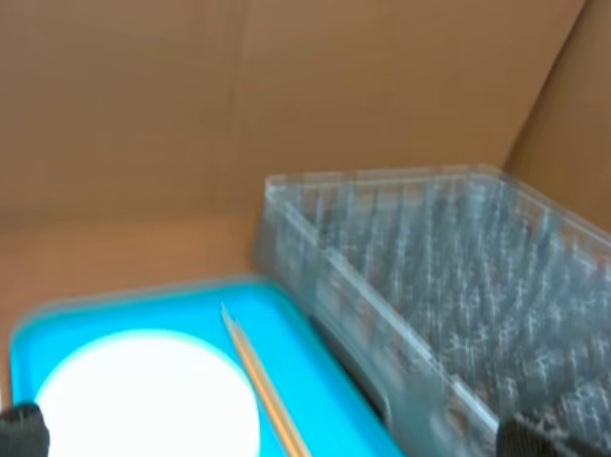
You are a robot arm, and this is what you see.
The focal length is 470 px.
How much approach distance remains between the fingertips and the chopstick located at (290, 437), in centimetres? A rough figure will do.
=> 25 cm in the pointing direction.
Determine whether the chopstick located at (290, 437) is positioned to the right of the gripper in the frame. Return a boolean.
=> true
